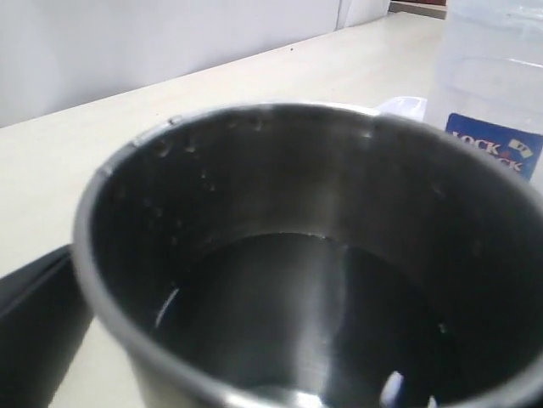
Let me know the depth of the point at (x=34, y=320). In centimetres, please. 9.1 centimetres.
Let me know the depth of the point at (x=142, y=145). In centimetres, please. 9.7 centimetres.
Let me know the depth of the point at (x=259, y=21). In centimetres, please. 61.7 centimetres.
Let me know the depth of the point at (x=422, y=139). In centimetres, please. 10.7 centimetres.
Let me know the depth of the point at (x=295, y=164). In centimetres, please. 12.5 centimetres.
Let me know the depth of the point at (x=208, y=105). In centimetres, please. 46.7 centimetres.
